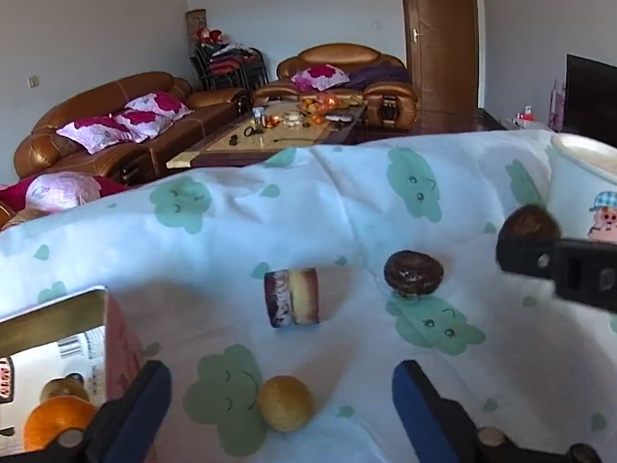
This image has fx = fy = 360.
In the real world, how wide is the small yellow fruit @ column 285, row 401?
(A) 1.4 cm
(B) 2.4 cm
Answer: (B)
